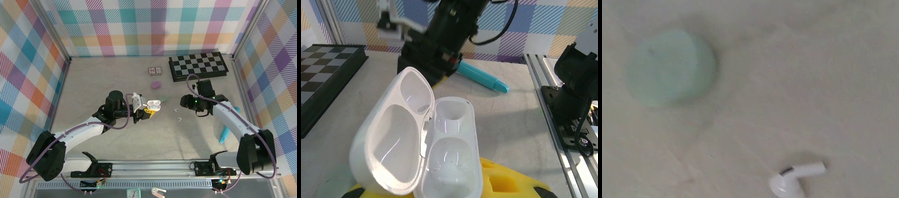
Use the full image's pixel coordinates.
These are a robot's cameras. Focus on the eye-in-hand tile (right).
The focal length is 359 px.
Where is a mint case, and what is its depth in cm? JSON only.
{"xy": [671, 66], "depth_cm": 20.9}
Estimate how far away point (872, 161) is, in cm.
18.6
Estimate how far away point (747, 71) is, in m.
0.217
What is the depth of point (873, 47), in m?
0.184
